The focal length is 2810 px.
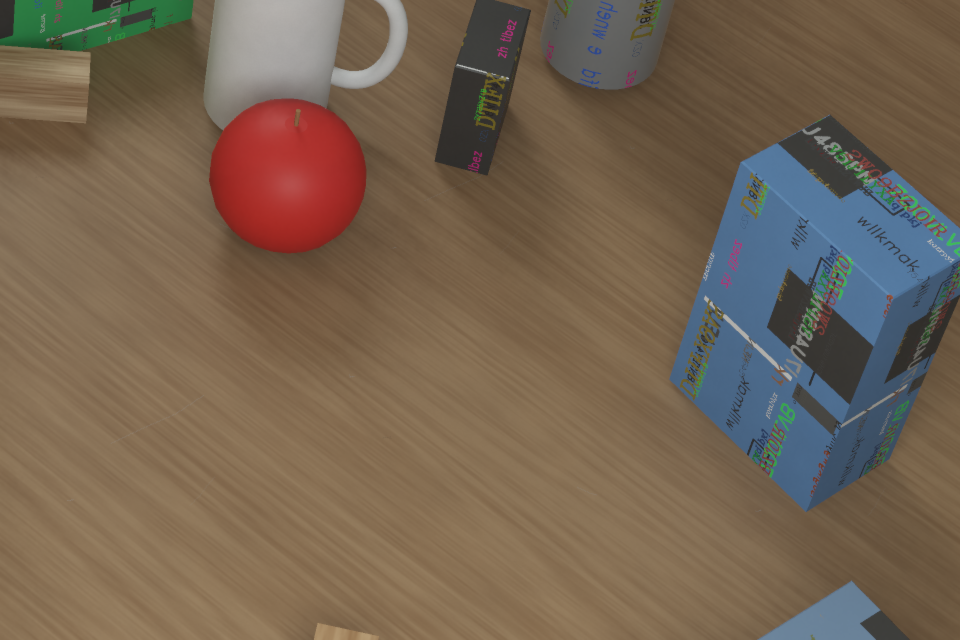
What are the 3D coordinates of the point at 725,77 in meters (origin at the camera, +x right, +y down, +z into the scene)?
(0.144, -0.142, 1.641)

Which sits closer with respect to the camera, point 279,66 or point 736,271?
point 736,271

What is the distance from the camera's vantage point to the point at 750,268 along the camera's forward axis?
4.543 ft

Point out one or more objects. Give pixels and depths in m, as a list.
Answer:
- box [482,85]: 1.507 m

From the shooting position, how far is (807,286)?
135.6 cm

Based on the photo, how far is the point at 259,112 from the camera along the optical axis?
1.459 meters

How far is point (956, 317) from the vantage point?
5.061 feet

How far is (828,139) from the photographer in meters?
1.375

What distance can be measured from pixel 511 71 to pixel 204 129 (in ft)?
0.575

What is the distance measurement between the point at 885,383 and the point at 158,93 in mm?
445

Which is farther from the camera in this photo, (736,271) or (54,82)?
(54,82)

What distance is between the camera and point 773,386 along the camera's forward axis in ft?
4.626

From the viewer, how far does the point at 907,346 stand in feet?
4.488

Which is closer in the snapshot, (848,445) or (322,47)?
(848,445)

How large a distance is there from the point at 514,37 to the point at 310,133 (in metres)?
0.142

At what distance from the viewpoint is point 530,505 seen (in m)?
1.408

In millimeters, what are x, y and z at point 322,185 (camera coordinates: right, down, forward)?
(-81, -69, 1443)

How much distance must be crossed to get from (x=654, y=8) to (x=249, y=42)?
0.772ft
